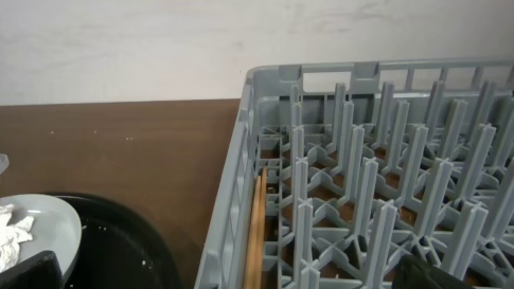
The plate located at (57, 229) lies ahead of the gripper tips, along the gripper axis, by 20.8 centimetres.
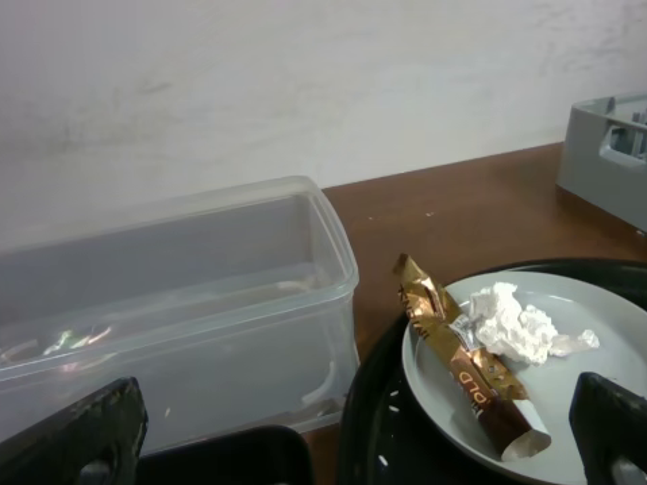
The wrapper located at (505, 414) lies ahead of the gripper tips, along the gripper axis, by 11.6 centimetres.
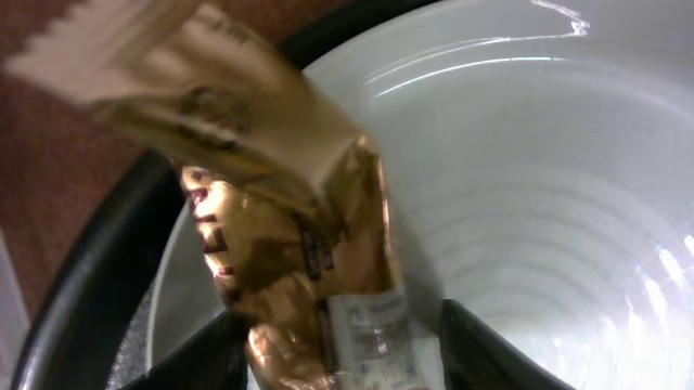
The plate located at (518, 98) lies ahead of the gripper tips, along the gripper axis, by 2.2 centimetres.
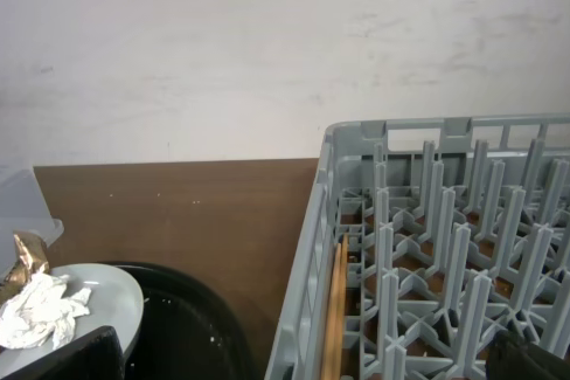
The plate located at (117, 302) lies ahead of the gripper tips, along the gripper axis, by 20.7 centimetres.
